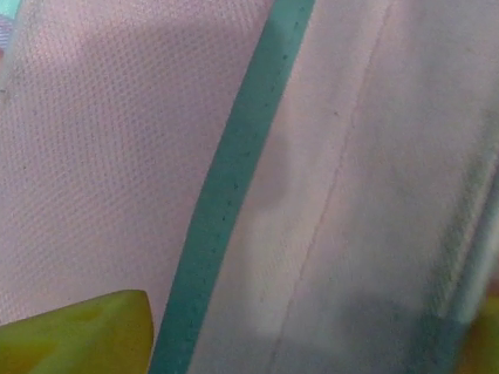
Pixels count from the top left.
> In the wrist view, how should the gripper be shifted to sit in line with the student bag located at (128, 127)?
0.047 metres left, 0.021 metres up.
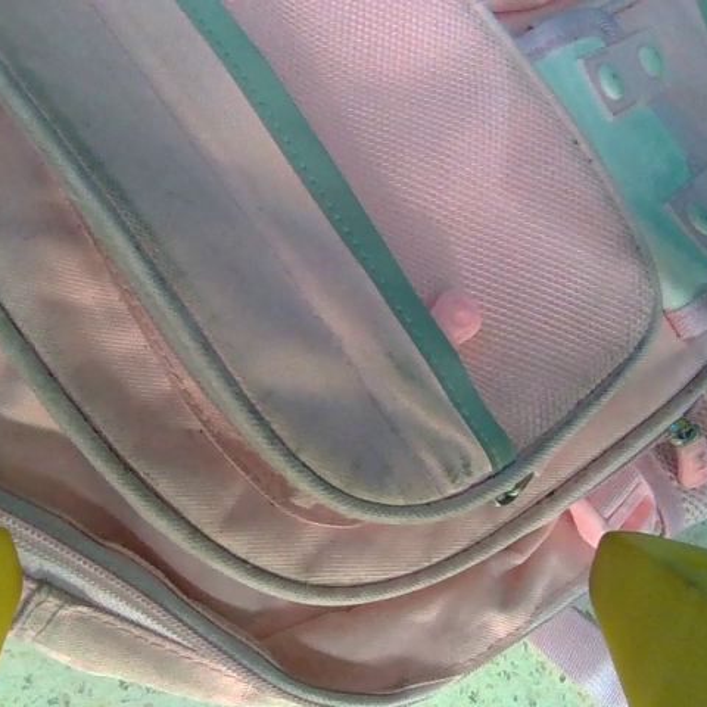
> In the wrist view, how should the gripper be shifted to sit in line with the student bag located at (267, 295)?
0.008 metres left, 0.025 metres up.
